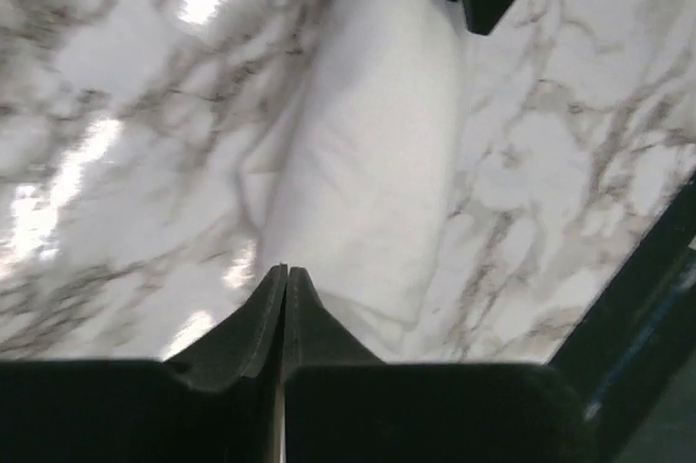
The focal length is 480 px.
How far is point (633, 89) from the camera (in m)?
0.336
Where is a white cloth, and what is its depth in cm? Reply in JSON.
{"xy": [357, 186], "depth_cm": 22.9}
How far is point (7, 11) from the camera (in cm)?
21.7
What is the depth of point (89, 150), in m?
0.239
